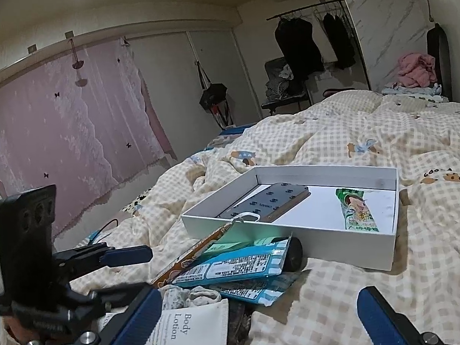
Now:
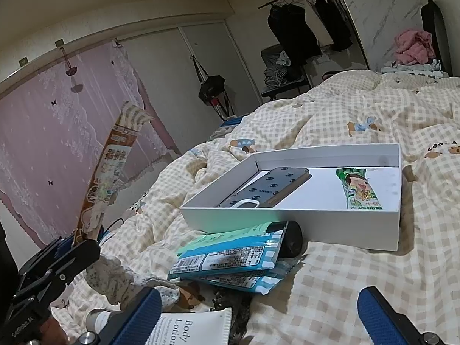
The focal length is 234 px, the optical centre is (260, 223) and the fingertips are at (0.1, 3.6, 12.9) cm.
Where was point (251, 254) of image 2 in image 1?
[257, 262]
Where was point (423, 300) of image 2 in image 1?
[413, 317]
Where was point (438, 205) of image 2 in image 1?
[431, 229]
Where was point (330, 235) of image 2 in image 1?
[328, 253]
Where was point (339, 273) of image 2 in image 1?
[337, 288]
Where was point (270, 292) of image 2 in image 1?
[272, 304]
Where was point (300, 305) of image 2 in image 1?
[301, 316]
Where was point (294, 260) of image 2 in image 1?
[294, 275]
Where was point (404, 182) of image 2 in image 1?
[400, 206]
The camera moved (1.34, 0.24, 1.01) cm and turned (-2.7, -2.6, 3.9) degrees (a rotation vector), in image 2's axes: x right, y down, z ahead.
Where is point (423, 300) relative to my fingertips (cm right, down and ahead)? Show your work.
Same point in image 1: (413, 317)
Lens distortion: too large to triangulate
Estimated depth ≈ 11.8 cm
Right of the camera ≈ 10.6 cm
Down from the camera ≈ 5.0 cm
From the fingertips = (right, down, depth) - fingertips = (10.6, 5.0, 11.8) - (0.1, 3.6, 12.9) = (10.5, 1.4, -1.1) cm
Between the fingers? no
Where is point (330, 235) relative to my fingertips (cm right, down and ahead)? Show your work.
Same point in image 1: (328, 253)
Lens distortion: too large to triangulate
Estimated depth ≈ 19.5 cm
Right of the camera ≈ 6.0 cm
Down from the camera ≈ 1.1 cm
From the fingertips = (right, down, depth) - fingertips = (6.0, 1.1, 19.5) - (0.1, 3.6, 12.9) = (5.9, -2.5, 6.6) cm
Between the fingers? no
